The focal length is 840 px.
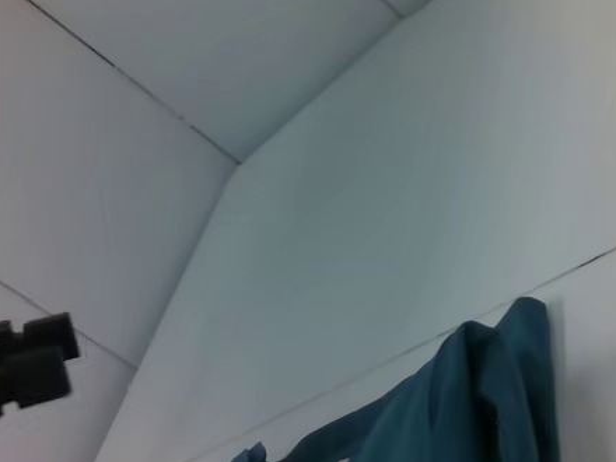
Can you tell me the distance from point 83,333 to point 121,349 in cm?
5.4

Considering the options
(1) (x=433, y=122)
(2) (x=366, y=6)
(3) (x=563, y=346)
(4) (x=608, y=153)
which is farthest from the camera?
(2) (x=366, y=6)

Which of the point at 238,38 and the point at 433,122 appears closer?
the point at 433,122

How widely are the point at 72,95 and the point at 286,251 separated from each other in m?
0.48

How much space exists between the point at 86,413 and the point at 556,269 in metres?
0.73

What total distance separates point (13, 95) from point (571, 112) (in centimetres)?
80.7

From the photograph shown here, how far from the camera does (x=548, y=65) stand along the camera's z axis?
2.138 feet

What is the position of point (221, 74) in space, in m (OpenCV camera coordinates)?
(-0.123, -0.223, 1.215)

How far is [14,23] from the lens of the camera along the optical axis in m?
1.17

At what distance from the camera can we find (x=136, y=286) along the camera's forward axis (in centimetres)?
116.5

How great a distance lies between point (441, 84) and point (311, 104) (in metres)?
0.41

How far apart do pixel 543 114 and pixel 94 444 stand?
27.35 inches

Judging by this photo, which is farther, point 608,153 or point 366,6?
point 366,6

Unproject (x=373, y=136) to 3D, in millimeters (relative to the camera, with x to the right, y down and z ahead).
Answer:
(69, -100, 892)

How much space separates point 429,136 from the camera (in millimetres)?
761

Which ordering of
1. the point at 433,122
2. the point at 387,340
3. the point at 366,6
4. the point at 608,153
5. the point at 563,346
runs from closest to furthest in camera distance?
the point at 563,346 < the point at 608,153 < the point at 387,340 < the point at 433,122 < the point at 366,6

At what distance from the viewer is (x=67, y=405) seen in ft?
3.41

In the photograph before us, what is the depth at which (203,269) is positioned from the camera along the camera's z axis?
113.2cm

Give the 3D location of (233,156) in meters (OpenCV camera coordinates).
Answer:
(-0.119, -0.119, 1.343)

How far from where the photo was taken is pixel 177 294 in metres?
1.16

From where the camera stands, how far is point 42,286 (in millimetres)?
1077

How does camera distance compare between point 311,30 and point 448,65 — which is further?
point 311,30

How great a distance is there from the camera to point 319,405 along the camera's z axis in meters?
0.61
